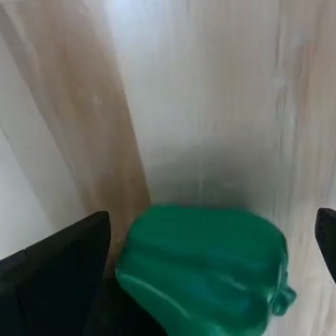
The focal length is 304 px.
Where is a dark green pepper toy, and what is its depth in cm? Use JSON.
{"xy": [204, 269], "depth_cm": 8.8}
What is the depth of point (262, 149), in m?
0.100
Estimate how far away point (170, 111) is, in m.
0.092
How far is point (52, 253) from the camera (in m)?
0.073
